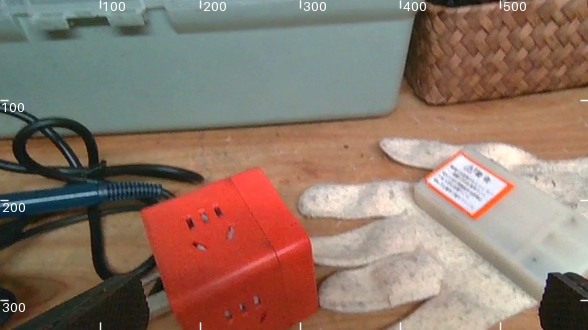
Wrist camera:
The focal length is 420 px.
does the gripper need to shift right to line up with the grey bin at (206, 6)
no

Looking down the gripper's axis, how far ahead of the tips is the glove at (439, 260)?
Around 10.4 cm forward.

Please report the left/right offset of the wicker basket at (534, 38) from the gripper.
14.9 cm right.

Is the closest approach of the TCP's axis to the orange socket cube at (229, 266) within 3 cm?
no

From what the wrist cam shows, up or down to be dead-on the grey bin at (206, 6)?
Shift up.

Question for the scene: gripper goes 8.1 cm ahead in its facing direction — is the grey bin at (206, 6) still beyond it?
yes

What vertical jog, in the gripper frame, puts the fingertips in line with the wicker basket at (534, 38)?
Move 1.1 cm up.

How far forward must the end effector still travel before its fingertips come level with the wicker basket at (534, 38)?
That'd be 25.7 cm.

